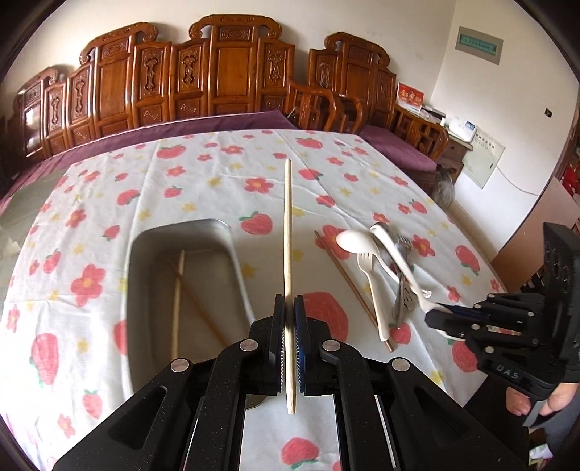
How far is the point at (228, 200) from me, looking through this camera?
around 36.5cm
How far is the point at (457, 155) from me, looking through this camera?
around 123.9cm
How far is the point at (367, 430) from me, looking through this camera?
around 4.0cm
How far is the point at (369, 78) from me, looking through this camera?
around 113.1cm
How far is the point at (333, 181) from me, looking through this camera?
around 46.1cm
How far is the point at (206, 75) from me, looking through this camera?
around 87.2cm
